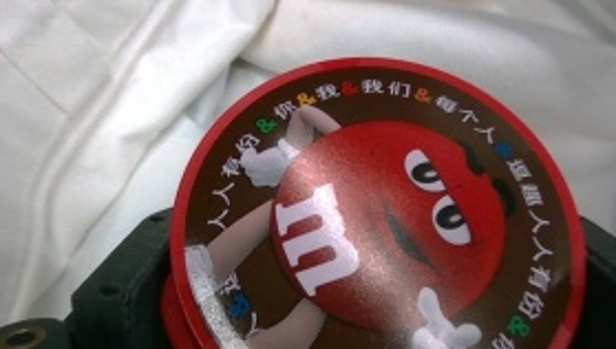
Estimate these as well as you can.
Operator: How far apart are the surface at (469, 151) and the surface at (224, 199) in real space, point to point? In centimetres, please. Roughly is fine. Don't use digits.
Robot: four centimetres
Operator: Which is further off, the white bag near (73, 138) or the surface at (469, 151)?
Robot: the white bag near (73, 138)
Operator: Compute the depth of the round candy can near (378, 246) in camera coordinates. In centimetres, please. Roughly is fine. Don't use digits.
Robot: eight centimetres
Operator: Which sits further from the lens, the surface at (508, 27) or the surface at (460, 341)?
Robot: the surface at (508, 27)
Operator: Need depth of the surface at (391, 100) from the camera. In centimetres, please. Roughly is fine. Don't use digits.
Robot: nine centimetres
